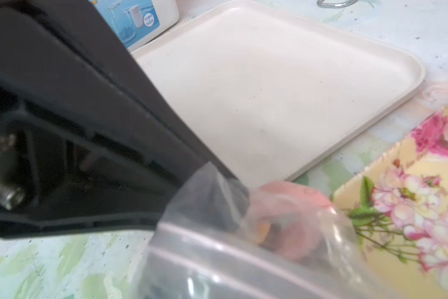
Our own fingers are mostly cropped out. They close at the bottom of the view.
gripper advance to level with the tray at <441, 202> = 6cm
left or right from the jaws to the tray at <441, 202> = right
